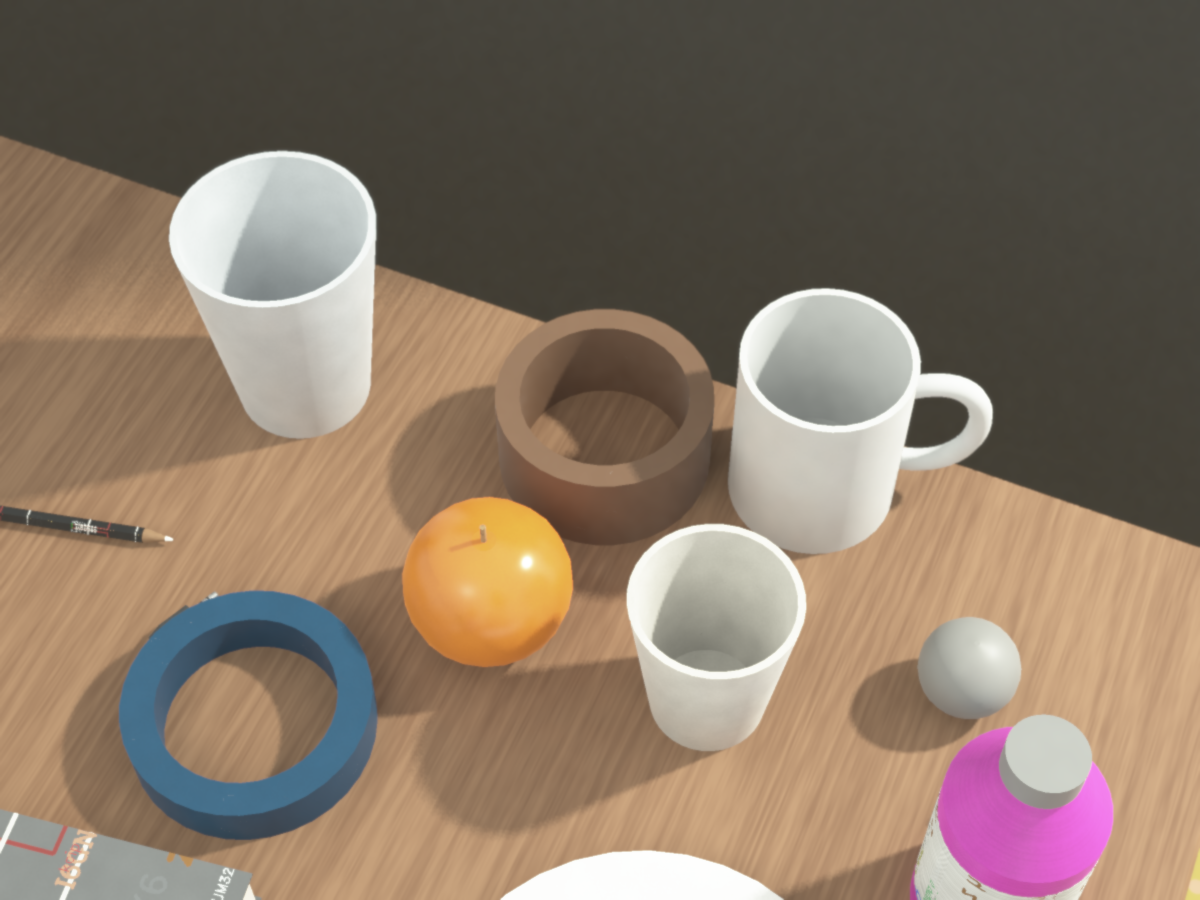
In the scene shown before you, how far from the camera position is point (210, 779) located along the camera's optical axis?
0.80 m

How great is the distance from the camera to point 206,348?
3.130 feet

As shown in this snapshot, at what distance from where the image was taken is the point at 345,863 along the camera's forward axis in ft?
2.63

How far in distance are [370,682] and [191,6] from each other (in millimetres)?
634

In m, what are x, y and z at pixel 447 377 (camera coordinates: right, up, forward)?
(-0.073, 0.035, 0.944)

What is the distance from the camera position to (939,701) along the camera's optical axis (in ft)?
2.69

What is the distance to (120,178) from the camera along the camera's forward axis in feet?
3.34

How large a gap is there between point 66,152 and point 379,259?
266 mm

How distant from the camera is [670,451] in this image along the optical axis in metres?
0.86

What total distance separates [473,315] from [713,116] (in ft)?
0.91

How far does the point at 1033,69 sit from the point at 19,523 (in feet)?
1.86

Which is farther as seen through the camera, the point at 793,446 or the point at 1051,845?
the point at 793,446

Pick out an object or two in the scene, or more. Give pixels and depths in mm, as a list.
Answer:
- mug (832,384): 902 mm
- bottle (1016,817): 693 mm

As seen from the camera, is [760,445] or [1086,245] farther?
[1086,245]

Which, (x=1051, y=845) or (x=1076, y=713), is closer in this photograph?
(x=1051, y=845)

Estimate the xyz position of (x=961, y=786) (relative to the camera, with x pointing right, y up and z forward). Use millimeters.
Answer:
(131, -122, 713)

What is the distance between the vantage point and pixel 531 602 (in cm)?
81.1

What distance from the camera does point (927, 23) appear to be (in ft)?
3.44
